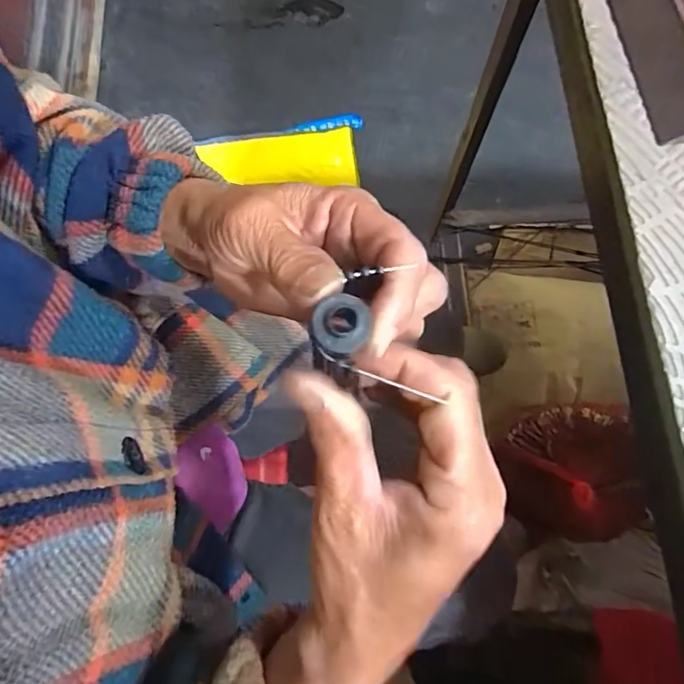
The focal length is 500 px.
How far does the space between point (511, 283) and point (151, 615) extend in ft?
2.916

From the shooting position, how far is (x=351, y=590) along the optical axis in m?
0.169

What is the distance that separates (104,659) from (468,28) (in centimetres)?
152.3

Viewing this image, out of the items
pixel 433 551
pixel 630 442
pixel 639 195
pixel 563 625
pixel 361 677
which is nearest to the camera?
pixel 433 551

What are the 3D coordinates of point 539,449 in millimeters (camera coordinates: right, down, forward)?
(362, 191, 916)

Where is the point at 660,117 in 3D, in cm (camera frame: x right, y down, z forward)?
(20.9, -14.8, 30.6)

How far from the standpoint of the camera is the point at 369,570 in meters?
0.165

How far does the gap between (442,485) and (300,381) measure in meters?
0.055

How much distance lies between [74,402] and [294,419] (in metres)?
0.299

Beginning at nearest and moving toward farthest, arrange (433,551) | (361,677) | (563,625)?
(433,551) < (361,677) < (563,625)

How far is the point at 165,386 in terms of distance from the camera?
306 mm

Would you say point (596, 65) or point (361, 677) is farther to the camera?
point (596, 65)

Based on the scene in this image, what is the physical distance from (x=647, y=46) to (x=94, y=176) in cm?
35.2

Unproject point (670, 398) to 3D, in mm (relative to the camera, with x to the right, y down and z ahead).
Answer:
(188, 31, 280)

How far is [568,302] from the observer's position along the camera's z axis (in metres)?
0.962

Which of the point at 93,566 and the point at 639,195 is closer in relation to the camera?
the point at 93,566

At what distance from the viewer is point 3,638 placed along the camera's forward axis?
0.200 m

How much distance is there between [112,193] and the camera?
246mm

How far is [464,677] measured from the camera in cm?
115.9

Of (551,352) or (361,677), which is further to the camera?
(551,352)

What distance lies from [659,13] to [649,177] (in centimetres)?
11.2

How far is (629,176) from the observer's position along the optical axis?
303mm

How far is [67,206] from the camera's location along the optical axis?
0.856ft
